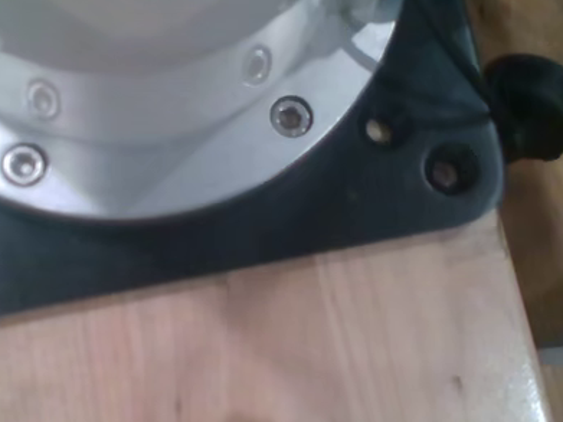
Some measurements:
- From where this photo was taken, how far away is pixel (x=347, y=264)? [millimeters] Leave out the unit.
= 189
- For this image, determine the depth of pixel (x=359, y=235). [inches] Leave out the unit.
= 7.3
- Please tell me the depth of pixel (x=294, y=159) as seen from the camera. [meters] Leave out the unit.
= 0.177
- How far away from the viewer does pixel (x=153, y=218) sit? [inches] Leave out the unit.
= 6.7
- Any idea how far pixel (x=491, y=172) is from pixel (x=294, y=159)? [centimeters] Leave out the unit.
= 4.5
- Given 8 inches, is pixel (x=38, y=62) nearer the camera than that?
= Yes.
